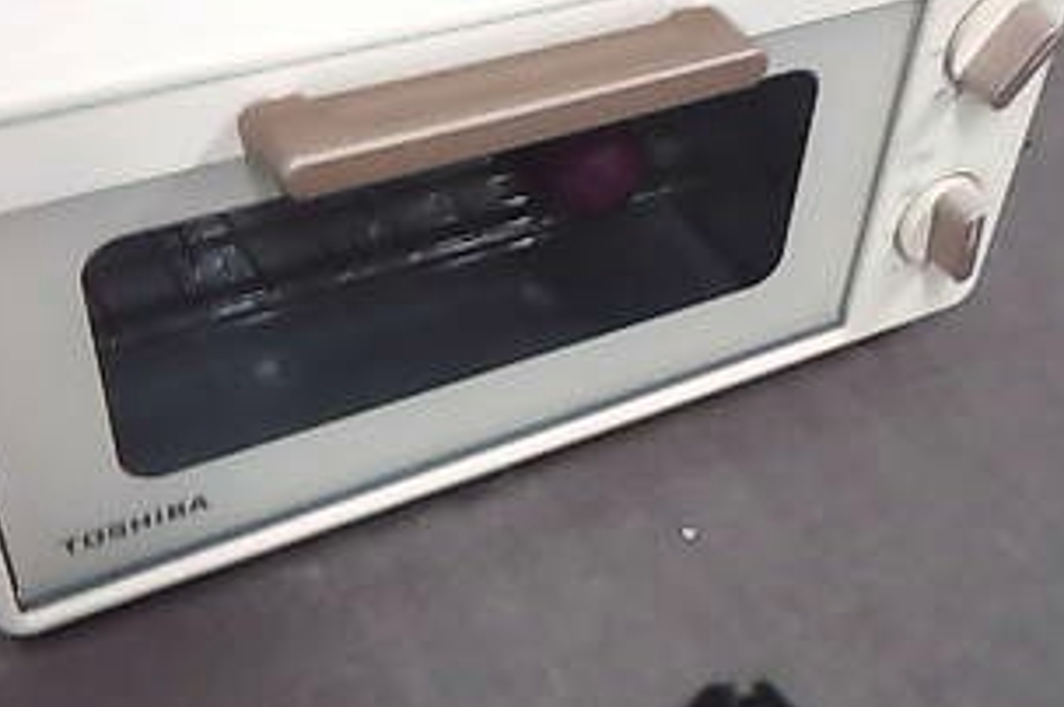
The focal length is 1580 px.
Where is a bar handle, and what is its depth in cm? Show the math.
Position in the image: (397, 127)
Opposite edges: (252, 157), (755, 47)
Size in the image = sqrt((755 - 252)**2 + (157 - 47)**2) = 515 px
True size ~ 13.3 cm
Depth = focal length * true size / size in the image = 1580 * 13.3 / 515 = 40.8 cm
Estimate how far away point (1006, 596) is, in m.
0.553
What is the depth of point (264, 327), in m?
0.432
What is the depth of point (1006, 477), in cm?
59.3
